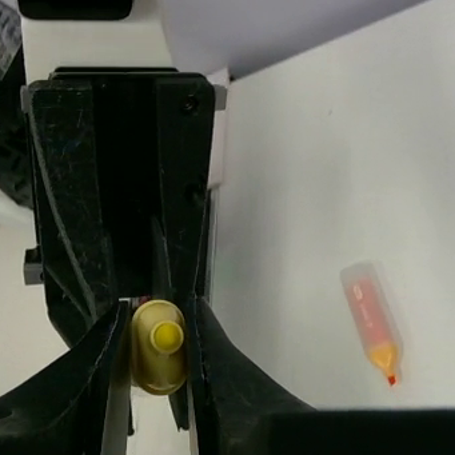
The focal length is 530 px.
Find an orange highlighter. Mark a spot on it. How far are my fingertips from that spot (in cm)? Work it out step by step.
Where the fingertips would meet: at (161, 306), depth ≈ 14.9 cm
Orange highlighter: at (359, 280), depth ≈ 43.8 cm
Forward = object depth - fingertip depth = 43.8 - 14.9 = 28.9 cm
Right of the fingertips ≈ 15.4 cm
Down from the fingertips ≈ 1.6 cm
Distance = √(forward² + right² + down²) = √(28.9² + 15.4² + 1.6²) = 32.8 cm
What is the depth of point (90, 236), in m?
0.19
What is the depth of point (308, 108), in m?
0.56
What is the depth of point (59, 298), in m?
0.23
